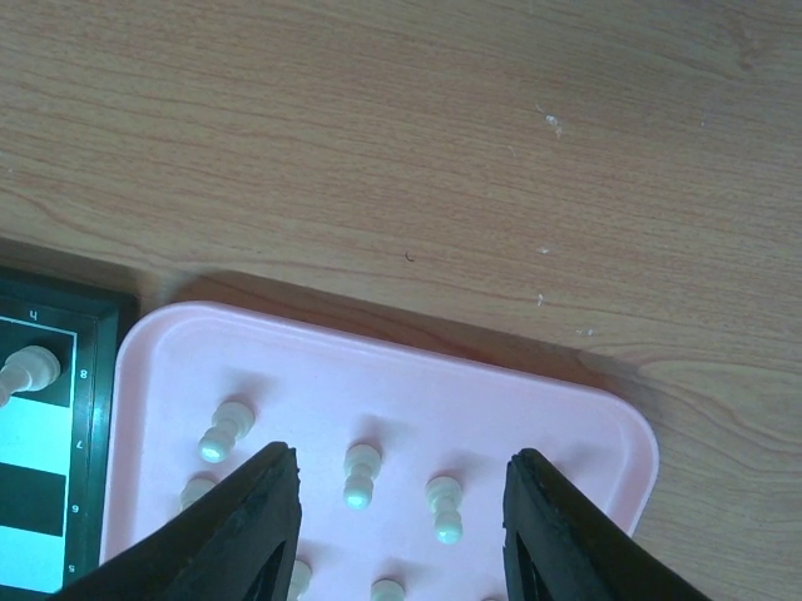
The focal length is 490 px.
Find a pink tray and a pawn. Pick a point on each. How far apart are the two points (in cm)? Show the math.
Pink tray: at (323, 391), depth ≈ 20.3 cm
Pawn: at (232, 420), depth ≈ 19.7 cm
Offset across the image ≈ 3.7 cm
Depth offset = 20.3 - 19.7 = 0.6 cm
Distance = √(offset across the image² + depth offset²) = √(3.7² + 0.6²) = 3.7 cm
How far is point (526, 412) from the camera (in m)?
0.20
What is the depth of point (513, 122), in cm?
17.7
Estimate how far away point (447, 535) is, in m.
0.19
